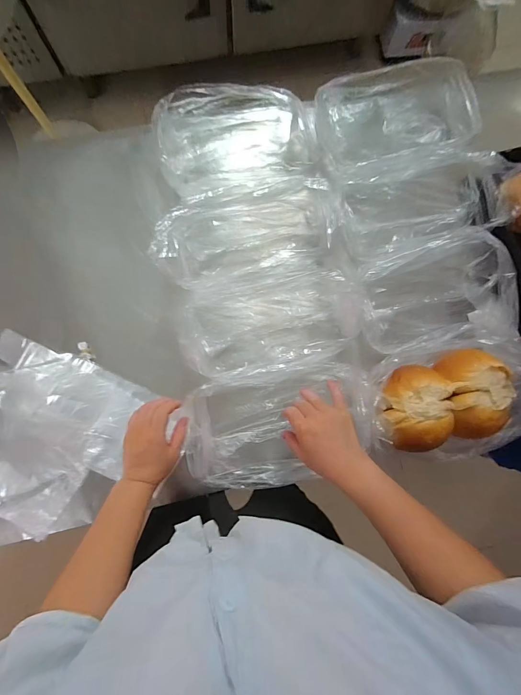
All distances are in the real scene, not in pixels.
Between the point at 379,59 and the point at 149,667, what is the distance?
93.86 inches

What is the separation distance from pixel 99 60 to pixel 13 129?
0.638 meters

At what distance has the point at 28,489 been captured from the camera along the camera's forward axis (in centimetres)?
57.8

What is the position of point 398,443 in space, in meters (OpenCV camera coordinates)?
(0.236, 0.163, 0.541)

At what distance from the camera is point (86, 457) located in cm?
58.1

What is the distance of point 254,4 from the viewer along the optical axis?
1331mm

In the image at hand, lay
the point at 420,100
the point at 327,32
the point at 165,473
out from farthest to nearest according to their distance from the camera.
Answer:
the point at 327,32
the point at 420,100
the point at 165,473

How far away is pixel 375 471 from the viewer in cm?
41.0

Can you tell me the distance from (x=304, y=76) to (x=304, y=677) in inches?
87.62

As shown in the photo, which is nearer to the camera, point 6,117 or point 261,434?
point 261,434

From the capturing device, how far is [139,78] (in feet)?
5.179

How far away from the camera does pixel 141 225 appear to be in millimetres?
680

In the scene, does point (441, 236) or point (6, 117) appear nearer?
point (441, 236)

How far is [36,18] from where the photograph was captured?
1.205m

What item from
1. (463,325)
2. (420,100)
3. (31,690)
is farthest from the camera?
(420,100)

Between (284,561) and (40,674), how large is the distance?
20.4 centimetres

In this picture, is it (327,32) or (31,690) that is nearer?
(31,690)

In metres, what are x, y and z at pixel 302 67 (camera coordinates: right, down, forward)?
(0.221, -1.458, 1.651)

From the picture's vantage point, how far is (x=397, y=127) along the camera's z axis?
2.408 ft

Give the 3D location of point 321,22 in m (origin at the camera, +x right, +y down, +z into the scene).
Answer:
(0.281, -1.507, 1.467)

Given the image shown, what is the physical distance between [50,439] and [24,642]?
13.64 inches

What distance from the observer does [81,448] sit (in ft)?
1.903

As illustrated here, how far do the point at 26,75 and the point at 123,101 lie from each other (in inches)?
16.04
